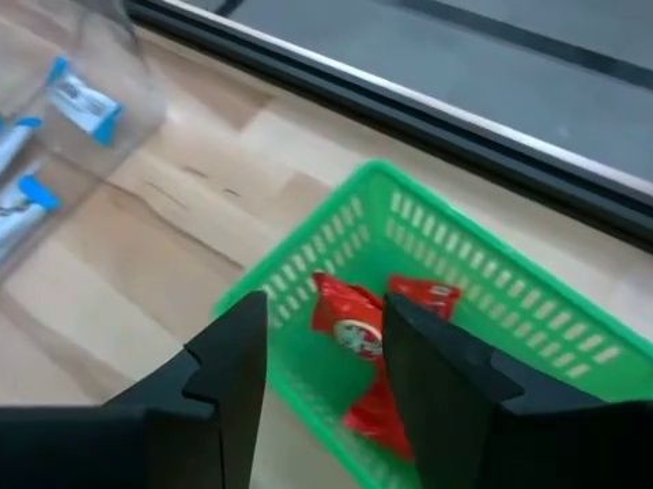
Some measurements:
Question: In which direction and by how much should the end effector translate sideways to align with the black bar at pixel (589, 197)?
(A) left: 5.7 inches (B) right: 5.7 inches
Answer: (B)

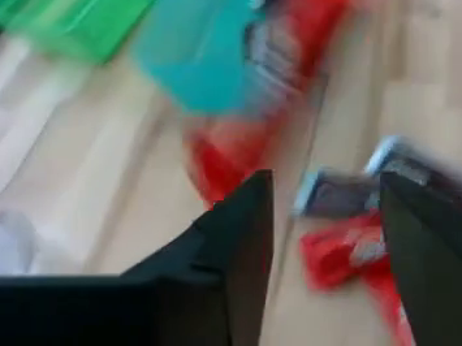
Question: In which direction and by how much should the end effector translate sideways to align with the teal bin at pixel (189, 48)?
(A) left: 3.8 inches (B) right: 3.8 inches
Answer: (A)

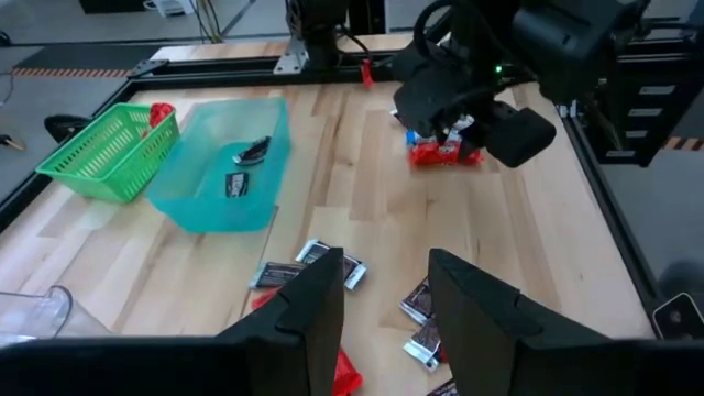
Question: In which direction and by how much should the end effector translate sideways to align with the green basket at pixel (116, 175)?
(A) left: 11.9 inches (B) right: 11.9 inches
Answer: (A)

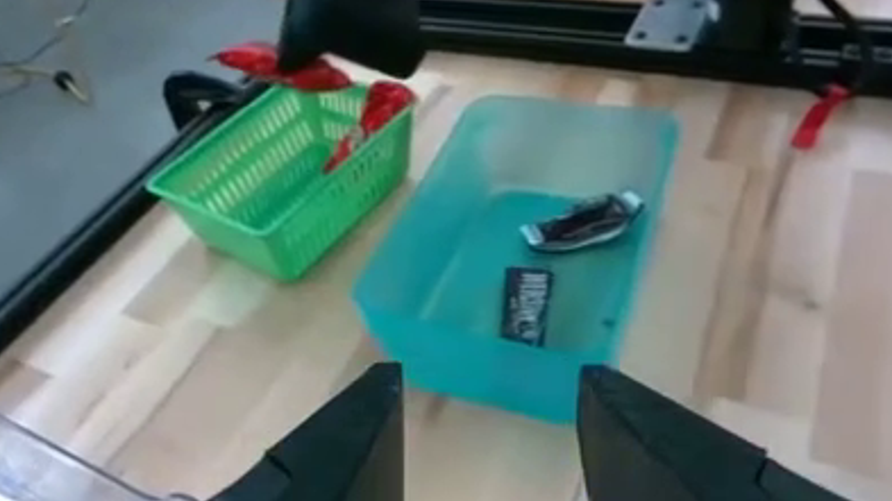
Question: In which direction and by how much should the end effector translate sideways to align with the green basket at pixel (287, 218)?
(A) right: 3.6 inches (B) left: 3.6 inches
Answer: (B)

